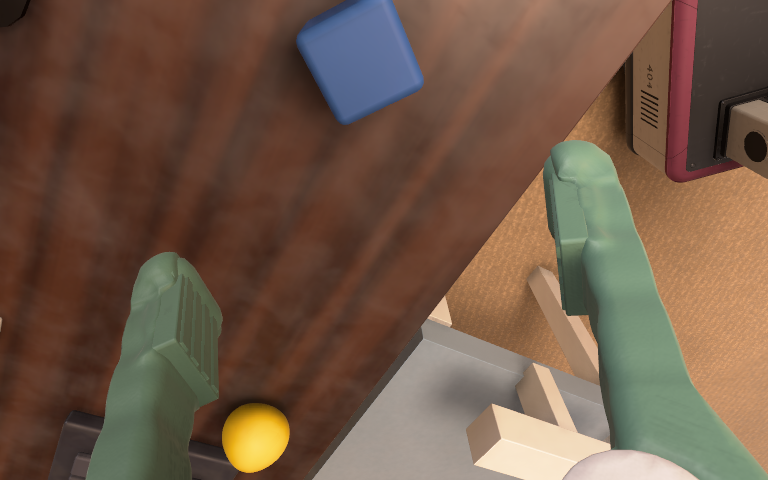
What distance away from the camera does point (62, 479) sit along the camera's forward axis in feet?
1.62

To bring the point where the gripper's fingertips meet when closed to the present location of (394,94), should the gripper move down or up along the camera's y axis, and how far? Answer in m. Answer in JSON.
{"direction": "up", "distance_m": 0.080}

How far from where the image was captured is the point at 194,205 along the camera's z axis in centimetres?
34.6

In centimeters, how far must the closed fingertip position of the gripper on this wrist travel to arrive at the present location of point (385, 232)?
23.2

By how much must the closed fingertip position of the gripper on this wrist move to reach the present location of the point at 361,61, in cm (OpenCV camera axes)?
(-0.8, -9.5, 10.9)

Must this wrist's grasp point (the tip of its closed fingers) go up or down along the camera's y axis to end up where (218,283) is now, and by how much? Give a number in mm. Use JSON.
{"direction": "down", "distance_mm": 37}

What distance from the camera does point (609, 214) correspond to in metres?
0.10

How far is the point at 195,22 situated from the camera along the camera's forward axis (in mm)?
280

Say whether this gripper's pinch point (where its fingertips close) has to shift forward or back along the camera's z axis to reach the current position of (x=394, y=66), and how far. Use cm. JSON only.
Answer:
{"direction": "forward", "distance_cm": 11.1}

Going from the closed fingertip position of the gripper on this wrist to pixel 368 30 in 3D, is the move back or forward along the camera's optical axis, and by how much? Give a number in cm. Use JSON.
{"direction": "forward", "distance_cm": 10.1}

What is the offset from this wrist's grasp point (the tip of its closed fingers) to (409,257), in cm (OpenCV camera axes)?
(2.5, 1.5, 24.6)

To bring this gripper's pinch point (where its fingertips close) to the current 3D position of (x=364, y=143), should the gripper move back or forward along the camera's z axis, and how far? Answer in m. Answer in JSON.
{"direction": "forward", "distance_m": 0.191}

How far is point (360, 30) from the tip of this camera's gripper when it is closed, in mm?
147

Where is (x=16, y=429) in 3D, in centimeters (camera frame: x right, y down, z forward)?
(-37.9, 19.5, 47.4)

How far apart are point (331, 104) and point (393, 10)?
0.191ft

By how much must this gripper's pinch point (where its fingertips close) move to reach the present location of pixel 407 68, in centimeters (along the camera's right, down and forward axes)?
(1.7, -9.2, 11.2)

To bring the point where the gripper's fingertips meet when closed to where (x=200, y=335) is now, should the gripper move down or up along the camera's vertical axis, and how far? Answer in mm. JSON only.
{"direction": "down", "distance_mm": 25}

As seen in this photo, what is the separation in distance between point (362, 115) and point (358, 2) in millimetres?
57

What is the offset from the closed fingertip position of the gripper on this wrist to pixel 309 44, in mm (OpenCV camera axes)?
(-34, -101, 103)

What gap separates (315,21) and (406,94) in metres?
0.06
